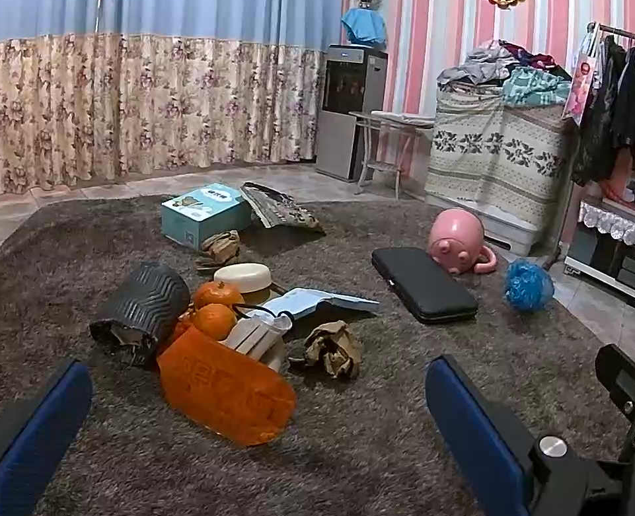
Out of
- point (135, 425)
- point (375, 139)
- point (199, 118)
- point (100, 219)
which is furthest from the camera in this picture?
point (375, 139)

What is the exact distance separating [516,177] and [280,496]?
2.18 m

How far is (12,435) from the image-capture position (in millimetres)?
61

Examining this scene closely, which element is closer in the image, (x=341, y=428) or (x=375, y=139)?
(x=341, y=428)

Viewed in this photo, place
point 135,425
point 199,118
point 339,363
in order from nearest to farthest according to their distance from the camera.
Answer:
1. point 135,425
2. point 339,363
3. point 199,118

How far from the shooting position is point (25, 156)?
183.8 cm

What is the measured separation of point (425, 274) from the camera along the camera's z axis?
48.8cm

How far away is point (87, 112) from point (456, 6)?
253.6 centimetres

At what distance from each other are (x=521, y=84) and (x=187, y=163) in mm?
2170

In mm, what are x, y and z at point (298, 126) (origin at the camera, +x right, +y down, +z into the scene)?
(-129, -1036, 3120)

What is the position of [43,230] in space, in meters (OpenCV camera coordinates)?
(-0.364, -0.036, 0.460)

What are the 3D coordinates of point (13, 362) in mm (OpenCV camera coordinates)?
(-245, 89, 259)

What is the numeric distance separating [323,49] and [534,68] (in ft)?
5.55

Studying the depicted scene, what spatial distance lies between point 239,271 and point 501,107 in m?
2.04

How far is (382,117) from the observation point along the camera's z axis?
2655mm

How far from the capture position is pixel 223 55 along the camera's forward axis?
8.137 feet

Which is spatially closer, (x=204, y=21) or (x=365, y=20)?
(x=204, y=21)

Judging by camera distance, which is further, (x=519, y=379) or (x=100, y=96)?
(x=100, y=96)

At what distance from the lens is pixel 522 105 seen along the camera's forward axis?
1842 millimetres

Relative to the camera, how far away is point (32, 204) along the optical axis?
184.0cm

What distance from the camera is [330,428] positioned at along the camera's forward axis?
0.907ft

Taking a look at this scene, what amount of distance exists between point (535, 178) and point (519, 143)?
0.654 ft

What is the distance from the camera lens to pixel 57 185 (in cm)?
204.5
